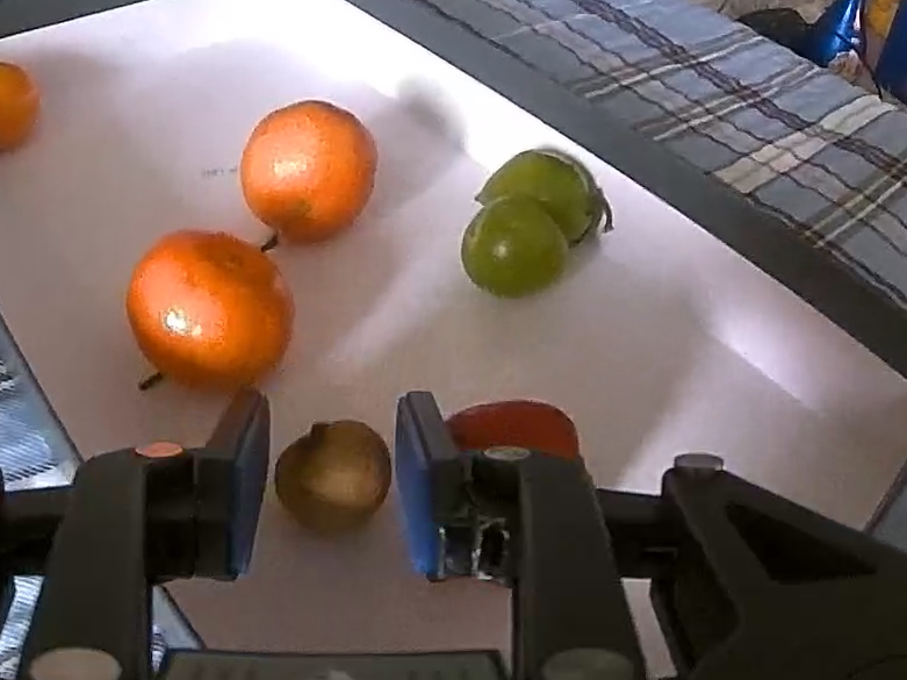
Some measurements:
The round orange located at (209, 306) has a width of 1.5 inches.
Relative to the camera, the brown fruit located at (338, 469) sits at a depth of 6.1 inches.
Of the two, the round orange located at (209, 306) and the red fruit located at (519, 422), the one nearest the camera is the red fruit.
